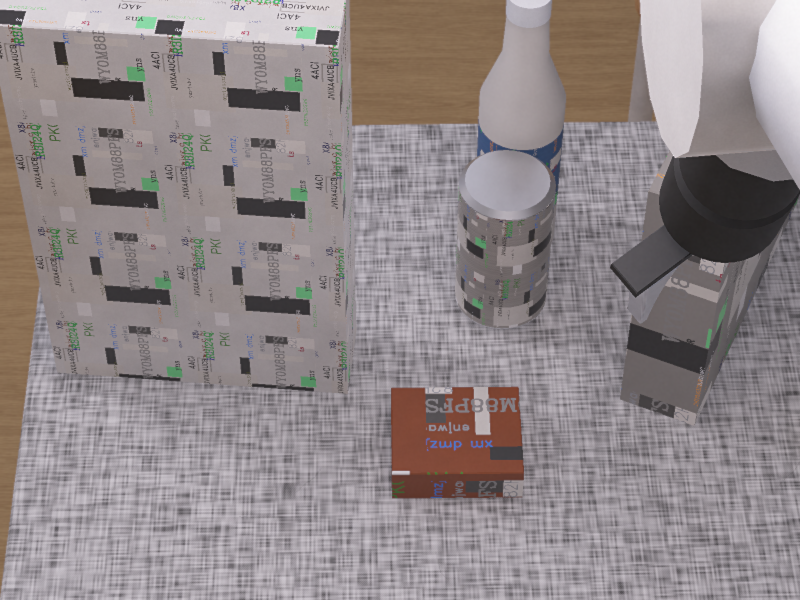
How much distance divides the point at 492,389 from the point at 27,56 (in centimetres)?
39.4

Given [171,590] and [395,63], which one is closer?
[171,590]

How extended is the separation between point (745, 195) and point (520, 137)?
0.59 metres

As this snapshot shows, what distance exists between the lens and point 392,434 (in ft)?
4.47

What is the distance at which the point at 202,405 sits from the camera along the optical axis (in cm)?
141.3

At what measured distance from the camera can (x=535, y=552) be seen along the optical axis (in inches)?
52.54

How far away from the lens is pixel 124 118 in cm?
123.4

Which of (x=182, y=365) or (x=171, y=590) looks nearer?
(x=171, y=590)

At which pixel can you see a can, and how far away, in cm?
[504, 238], 138.1 cm

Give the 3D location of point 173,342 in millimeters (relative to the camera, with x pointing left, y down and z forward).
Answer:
(155, 29, 1394)

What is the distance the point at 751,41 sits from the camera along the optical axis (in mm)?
670

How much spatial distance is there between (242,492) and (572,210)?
0.35 meters

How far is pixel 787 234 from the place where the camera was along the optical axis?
1520mm

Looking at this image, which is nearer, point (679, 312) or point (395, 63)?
point (679, 312)

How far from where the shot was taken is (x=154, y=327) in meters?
1.38

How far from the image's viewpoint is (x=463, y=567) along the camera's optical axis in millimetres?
1327

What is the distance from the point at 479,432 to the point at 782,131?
73.6 cm

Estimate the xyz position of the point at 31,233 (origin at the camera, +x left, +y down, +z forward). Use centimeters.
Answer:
(23.9, -4.3, 132.2)
